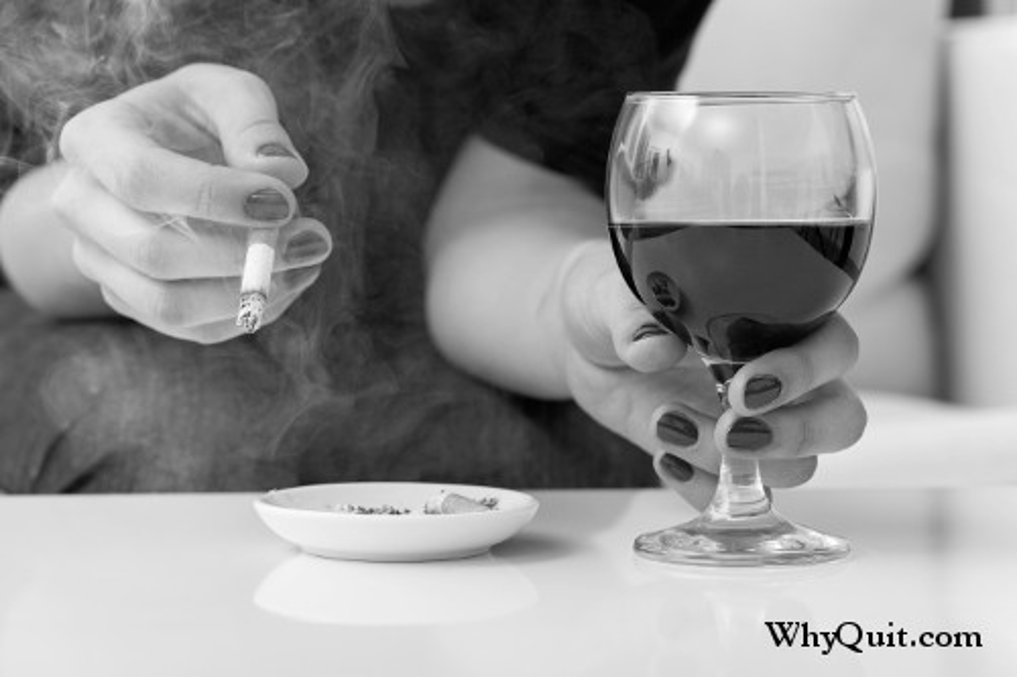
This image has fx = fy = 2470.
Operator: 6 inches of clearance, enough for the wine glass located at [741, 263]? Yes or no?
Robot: yes
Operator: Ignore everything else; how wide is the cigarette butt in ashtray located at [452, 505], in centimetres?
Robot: 0.7
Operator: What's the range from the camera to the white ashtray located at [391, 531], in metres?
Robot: 0.819
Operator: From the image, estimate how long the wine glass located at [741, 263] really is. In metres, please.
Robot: 0.156
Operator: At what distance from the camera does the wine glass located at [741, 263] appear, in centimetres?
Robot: 81.2
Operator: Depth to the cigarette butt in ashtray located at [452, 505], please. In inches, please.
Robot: 34.1
